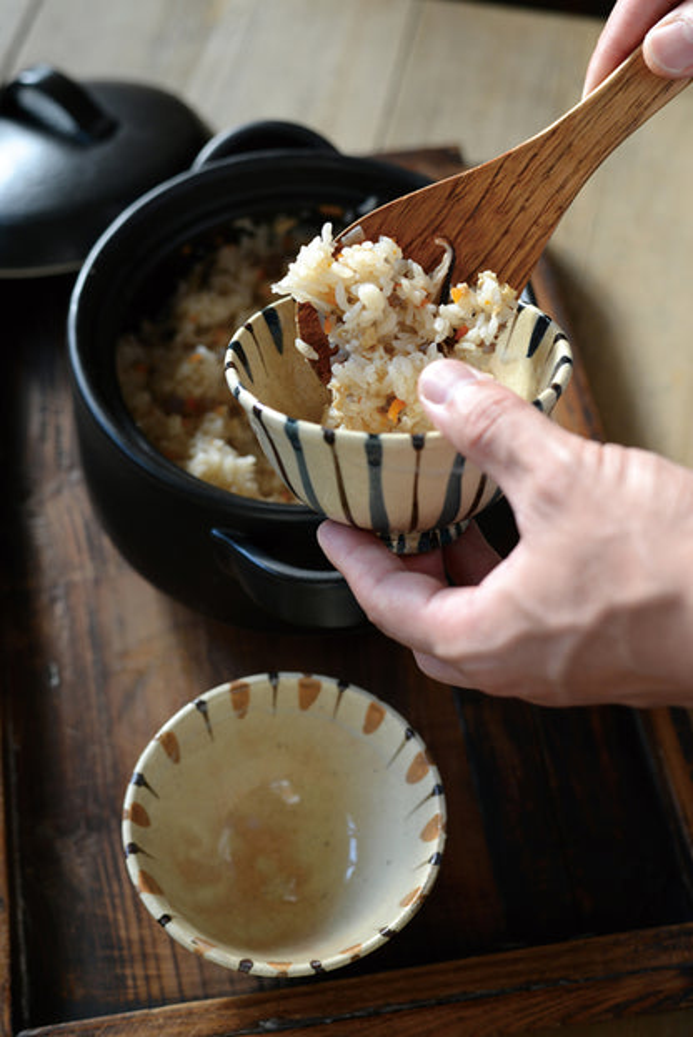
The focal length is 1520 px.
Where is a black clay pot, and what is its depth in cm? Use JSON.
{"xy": [124, 463], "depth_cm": 60.5}
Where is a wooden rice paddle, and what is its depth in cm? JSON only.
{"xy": [513, 188], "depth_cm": 54.4}
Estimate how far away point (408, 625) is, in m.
0.52
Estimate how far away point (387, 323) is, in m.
0.51
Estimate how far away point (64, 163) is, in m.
0.74
